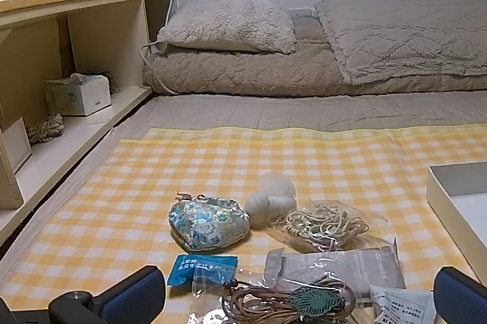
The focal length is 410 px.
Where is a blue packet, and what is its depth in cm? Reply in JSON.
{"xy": [217, 268], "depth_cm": 40.0}
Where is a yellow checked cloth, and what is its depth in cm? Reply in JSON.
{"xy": [113, 228], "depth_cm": 47.7}
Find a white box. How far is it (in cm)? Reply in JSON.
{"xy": [80, 95], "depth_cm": 82.6}
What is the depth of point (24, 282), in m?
0.367
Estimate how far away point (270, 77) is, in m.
1.044
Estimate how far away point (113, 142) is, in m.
0.747
